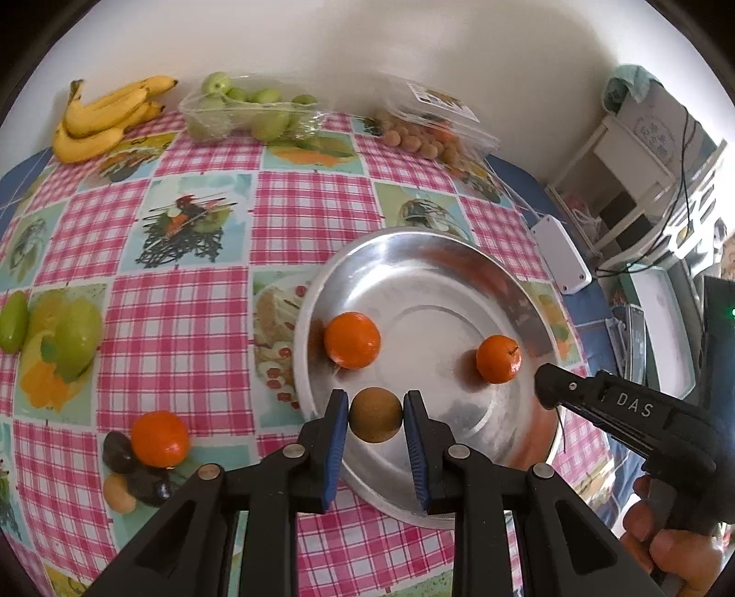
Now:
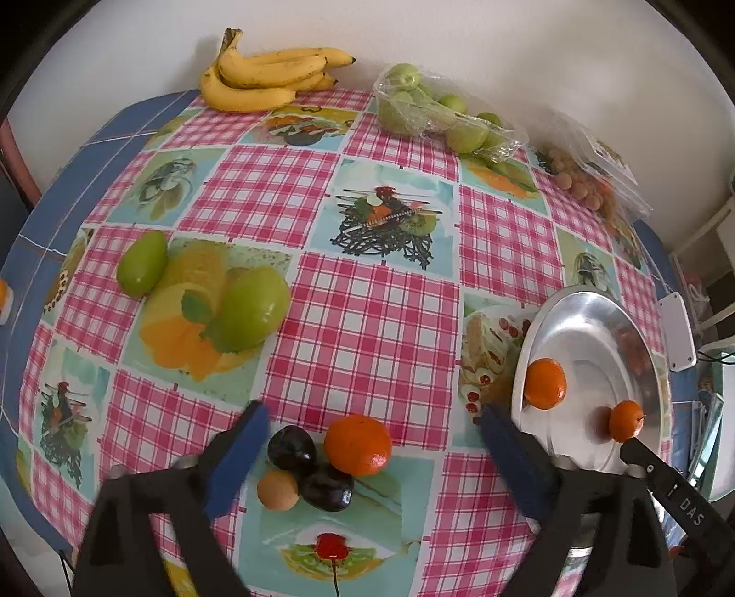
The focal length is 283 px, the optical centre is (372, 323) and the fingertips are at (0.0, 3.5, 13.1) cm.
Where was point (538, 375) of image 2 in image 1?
[338, 333]
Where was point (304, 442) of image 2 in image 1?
[123, 445]
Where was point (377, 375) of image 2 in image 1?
[176, 372]
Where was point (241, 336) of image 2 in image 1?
[71, 364]
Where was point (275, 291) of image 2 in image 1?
[83, 317]
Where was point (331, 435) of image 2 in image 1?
[136, 434]
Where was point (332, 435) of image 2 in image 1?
[136, 434]
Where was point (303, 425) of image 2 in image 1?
[127, 431]
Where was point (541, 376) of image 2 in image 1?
[342, 333]
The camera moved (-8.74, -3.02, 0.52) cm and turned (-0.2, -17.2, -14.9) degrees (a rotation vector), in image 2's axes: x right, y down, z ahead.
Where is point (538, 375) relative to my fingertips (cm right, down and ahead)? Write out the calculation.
In image 1: (338, 333)
Lens distortion: too large to triangulate
Estimated depth ≈ 17.0 cm
Right of the camera ≈ 11.5 cm
Down from the camera ≈ 3.6 cm
Offset = (right, down, depth) - fingertips = (11.5, 3.6, 17.0) - (0.0, 3.5, 13.1) = (11.5, 0.1, 3.9) cm
Is that point where the fingertips would close? no
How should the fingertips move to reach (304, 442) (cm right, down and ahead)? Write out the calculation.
In image 1: (123, 445)
Lens distortion: too large to triangulate
Estimated depth ≈ 14.1 cm
Right of the camera ≈ -3.7 cm
Down from the camera ≈ 6.5 cm
Offset = (right, down, depth) - fingertips = (-3.7, 6.5, 14.1) - (0.0, 3.5, 13.1) = (-3.7, 3.0, 1.0) cm
Is that point where the fingertips would close? no
